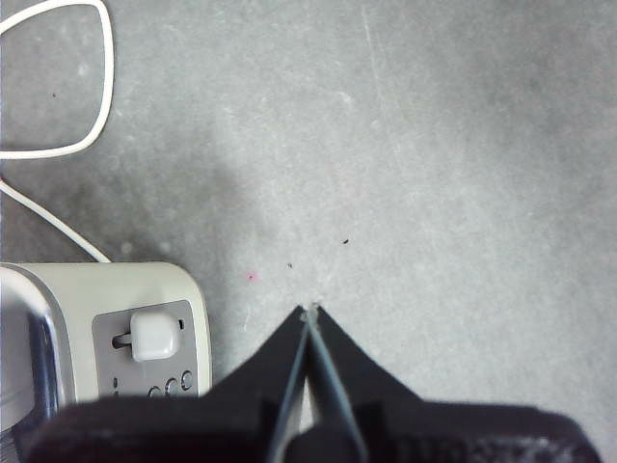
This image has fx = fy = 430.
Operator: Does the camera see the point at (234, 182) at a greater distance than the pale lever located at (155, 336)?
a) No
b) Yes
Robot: b) Yes
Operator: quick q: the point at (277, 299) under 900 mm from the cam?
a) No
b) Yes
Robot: b) Yes
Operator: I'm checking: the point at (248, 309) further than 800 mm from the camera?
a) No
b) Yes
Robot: a) No
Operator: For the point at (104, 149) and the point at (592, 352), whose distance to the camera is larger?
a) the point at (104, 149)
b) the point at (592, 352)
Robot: a) the point at (104, 149)
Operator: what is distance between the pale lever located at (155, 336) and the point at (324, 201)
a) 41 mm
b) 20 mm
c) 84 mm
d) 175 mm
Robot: d) 175 mm
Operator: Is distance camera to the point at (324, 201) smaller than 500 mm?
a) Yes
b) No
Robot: a) Yes
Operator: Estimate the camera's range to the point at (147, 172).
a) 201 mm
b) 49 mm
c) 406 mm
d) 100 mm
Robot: c) 406 mm
